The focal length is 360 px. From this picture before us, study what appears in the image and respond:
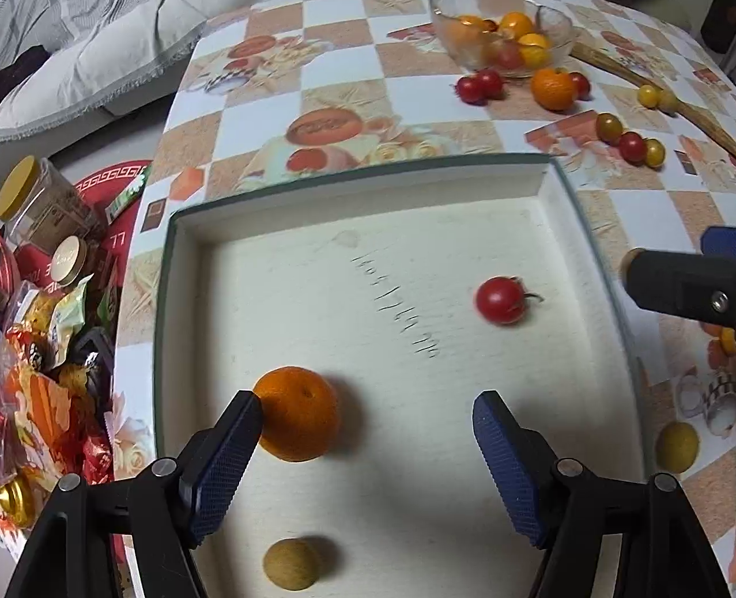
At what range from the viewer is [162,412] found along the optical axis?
133 millimetres

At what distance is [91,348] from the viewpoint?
30.3 centimetres

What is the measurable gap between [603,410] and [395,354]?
10.8cm

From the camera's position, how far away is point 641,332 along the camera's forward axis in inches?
6.17

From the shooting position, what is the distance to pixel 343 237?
0.187 meters

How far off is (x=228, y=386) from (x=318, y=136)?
0.167 meters

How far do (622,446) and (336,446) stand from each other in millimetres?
135

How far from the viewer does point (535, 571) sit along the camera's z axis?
0.387 feet

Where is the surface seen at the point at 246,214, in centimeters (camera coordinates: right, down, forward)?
(-6.5, -4.5, 17.8)

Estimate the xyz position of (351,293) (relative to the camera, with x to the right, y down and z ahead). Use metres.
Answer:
(-0.008, -0.003, 0.175)

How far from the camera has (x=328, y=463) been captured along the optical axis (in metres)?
0.147

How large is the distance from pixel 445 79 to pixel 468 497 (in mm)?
279

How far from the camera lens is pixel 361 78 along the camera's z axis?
243mm

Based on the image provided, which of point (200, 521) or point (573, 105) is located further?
point (573, 105)

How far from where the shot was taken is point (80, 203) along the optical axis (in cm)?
42.0

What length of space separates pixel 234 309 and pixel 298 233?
2.11 inches

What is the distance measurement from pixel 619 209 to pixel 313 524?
0.252 metres

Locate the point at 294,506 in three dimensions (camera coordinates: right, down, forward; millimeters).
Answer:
(-34, 95, 141)

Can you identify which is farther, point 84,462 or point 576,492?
point 84,462

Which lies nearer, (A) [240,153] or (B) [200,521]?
(B) [200,521]

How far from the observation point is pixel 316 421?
0.123 m

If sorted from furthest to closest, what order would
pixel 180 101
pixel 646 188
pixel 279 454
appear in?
pixel 180 101 > pixel 646 188 > pixel 279 454

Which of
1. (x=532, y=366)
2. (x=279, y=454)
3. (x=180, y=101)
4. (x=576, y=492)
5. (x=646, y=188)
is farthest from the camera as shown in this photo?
(x=180, y=101)
